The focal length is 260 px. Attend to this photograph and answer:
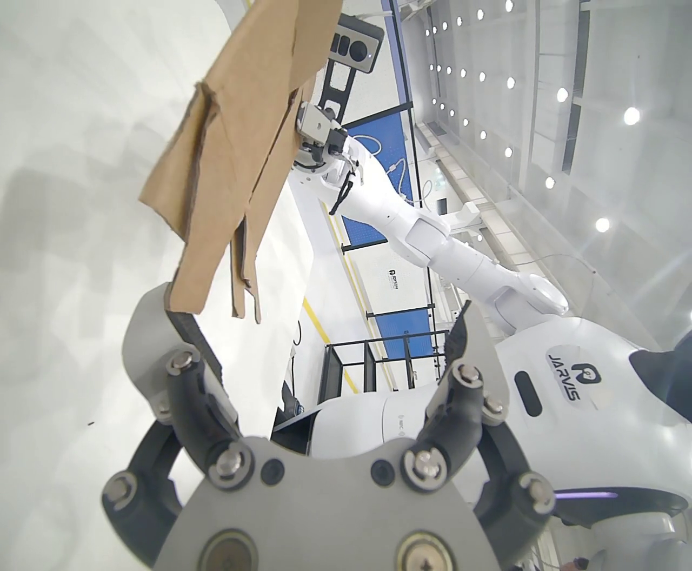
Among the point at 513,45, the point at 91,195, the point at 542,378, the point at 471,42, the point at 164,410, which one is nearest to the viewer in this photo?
the point at 164,410

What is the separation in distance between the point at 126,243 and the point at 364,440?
0.513 meters

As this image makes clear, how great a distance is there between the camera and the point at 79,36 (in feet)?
0.661

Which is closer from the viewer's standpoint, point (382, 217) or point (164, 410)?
point (164, 410)

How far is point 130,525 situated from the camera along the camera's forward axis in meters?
0.054

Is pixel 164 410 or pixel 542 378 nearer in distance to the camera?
pixel 164 410

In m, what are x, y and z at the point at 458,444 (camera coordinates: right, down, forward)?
(0.034, 0.041, 0.066)

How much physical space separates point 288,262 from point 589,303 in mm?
5027

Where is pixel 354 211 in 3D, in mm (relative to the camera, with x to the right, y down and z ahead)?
(39, -129, 428)

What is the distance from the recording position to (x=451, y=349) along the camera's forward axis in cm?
10.3

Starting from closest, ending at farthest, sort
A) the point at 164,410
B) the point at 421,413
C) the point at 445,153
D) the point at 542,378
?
the point at 164,410 < the point at 542,378 < the point at 421,413 < the point at 445,153

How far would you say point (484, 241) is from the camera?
5.343 metres

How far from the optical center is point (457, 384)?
3.15 inches

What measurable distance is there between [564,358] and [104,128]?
61.7 centimetres

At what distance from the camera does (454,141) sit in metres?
6.023

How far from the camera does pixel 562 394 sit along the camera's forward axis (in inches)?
12.84

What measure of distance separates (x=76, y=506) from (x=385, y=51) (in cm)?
321.6

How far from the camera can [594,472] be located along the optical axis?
0.279 metres

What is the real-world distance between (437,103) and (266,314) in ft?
24.578

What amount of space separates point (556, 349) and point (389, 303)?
12.420ft

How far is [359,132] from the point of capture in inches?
102.62

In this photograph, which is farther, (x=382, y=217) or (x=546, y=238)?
(x=546, y=238)

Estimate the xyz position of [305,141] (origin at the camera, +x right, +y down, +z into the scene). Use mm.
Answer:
(-24, -141, 242)
